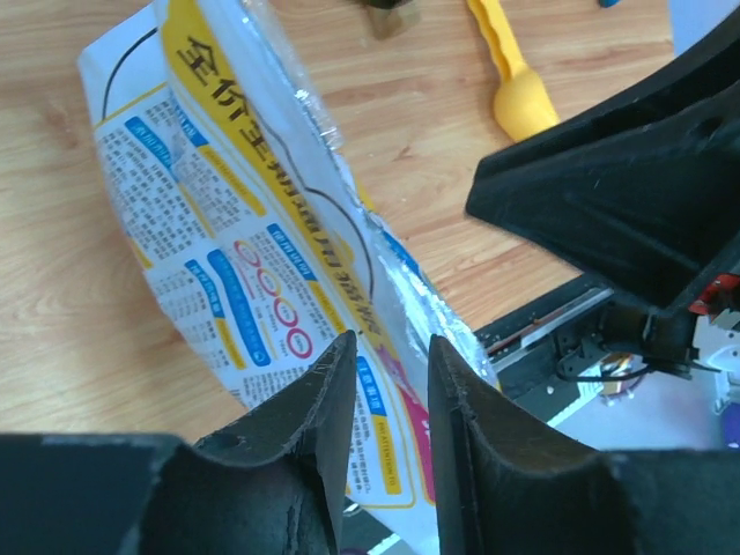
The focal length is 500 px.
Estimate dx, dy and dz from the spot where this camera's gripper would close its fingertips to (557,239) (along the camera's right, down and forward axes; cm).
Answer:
(6.2, -3.3, 2.9)

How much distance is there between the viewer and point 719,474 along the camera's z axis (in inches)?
1.24

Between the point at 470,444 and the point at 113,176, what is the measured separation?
27.3cm

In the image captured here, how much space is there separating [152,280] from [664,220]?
0.913 feet

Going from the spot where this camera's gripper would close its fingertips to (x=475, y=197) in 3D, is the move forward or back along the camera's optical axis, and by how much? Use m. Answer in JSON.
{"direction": "forward", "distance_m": 0.030}

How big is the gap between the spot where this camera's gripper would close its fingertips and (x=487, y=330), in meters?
0.432

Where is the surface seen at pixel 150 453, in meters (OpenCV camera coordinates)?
(-0.014, 0.012, 0.034)

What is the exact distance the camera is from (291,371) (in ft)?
0.916

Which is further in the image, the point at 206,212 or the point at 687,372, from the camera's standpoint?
the point at 687,372

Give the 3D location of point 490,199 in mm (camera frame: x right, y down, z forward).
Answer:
(43, -28, 176)

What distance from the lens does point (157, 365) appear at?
395 mm

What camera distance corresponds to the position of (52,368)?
1.186 feet

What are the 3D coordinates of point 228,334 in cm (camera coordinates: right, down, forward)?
(-8.3, 3.4, 29.9)

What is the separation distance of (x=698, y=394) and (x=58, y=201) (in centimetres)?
90.5

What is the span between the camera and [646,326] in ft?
1.897

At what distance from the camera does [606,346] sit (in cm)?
63.4

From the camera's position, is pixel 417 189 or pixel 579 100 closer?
pixel 417 189

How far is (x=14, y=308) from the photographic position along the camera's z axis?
0.350m

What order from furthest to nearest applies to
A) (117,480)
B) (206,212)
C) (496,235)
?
(496,235), (206,212), (117,480)

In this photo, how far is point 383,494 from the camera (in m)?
0.249

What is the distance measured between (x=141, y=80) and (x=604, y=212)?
0.215 m

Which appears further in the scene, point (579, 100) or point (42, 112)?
point (579, 100)

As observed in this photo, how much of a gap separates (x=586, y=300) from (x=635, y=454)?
0.649 m

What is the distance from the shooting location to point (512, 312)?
0.575m

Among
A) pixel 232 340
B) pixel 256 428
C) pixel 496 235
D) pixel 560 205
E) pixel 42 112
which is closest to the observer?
pixel 256 428

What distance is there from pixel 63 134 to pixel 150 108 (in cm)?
15.6

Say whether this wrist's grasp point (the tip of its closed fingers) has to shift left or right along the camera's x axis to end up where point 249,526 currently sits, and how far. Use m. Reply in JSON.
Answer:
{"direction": "left", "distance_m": 0.019}
